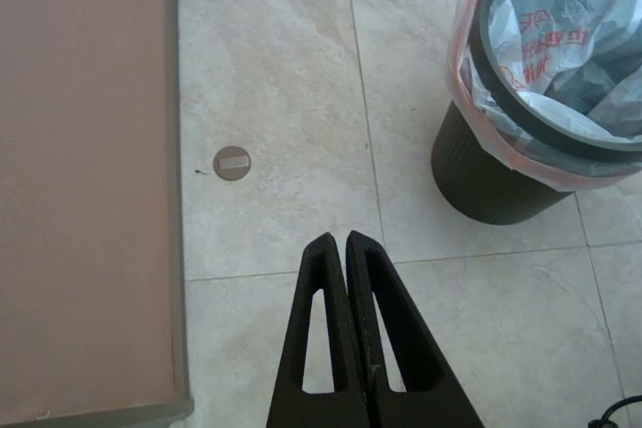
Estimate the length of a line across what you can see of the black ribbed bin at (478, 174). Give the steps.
Real span ≈ 17.1 cm
Edges: (435, 141), (533, 215)
Span in pixels = sqrt((533 - 435)^2 + (215 - 141)^2) = 123 px
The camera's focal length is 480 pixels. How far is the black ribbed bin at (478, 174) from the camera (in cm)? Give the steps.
Distance from the camera = focal length * real span / span in pixels = 480 * 17.1 / 123 = 66.7 cm
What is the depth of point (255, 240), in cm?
71.7
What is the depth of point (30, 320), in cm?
31.4
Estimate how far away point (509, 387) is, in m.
0.658
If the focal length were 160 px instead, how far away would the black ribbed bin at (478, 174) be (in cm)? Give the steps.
Distance from the camera = focal length * real span / span in pixels = 160 * 17.1 / 123 = 22.2 cm
